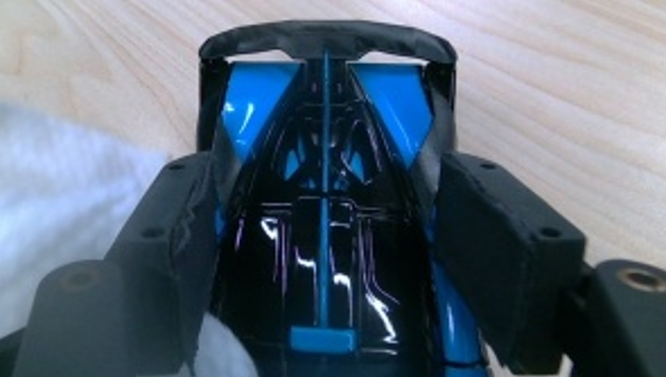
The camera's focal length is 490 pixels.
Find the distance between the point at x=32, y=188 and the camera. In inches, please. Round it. It's about 6 inches away.
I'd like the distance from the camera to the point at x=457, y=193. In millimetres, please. Estimated at 86 millimetres.
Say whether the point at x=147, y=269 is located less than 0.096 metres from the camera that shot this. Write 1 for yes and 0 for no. 1
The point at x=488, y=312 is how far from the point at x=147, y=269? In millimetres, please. About 51 millimetres apart.
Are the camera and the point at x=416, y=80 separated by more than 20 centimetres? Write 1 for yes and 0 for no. 0
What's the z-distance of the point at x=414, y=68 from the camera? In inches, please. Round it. Around 5 inches.
